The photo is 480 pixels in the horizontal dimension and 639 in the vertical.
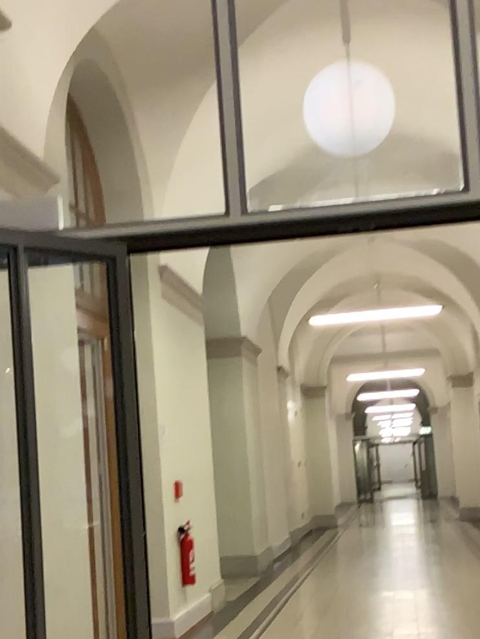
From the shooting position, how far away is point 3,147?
3.95m

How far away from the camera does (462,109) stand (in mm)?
3565

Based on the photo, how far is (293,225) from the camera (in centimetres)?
352

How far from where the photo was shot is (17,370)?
11.7ft

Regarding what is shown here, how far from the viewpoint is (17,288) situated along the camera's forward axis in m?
3.33

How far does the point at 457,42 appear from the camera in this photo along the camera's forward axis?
11.8ft

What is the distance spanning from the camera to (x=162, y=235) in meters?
3.55

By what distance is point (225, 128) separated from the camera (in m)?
3.66

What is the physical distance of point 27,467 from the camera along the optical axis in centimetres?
385
